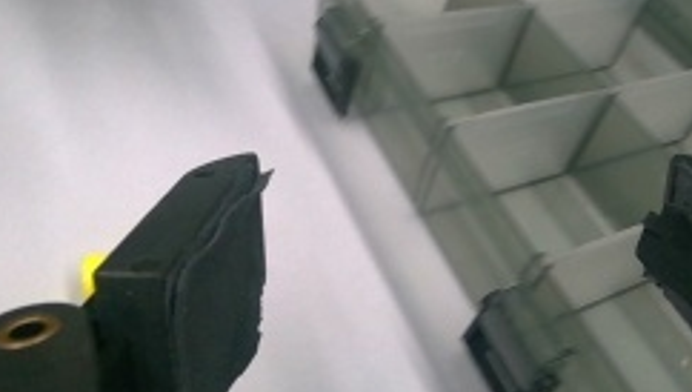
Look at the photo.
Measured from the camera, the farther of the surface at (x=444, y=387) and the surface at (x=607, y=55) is the surface at (x=607, y=55).
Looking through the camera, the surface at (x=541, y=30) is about 21.7 centimeters away.
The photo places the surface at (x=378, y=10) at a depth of 25.5 centimeters.
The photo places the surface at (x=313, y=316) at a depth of 17.8 centimeters.
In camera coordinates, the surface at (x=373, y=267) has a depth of 19.0 centimeters.
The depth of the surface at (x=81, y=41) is 24.1 centimeters.
